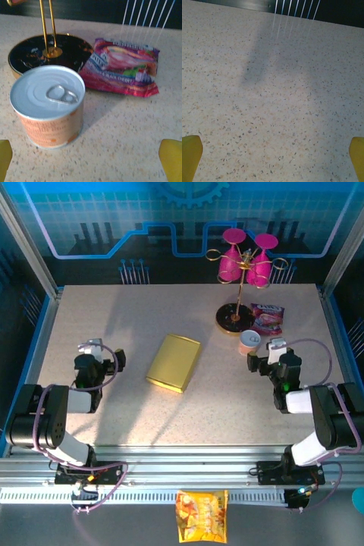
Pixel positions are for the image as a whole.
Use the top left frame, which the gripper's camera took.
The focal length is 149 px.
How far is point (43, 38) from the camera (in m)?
0.306
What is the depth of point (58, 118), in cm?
12.9
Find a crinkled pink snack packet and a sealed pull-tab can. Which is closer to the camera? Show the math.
Crinkled pink snack packet: pixel (122, 66), depth ≈ 22.7 cm
Sealed pull-tab can: pixel (48, 106), depth ≈ 13.6 cm
Compare the depths: 13.6 < 22.7
Answer: sealed pull-tab can
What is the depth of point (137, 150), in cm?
17.3
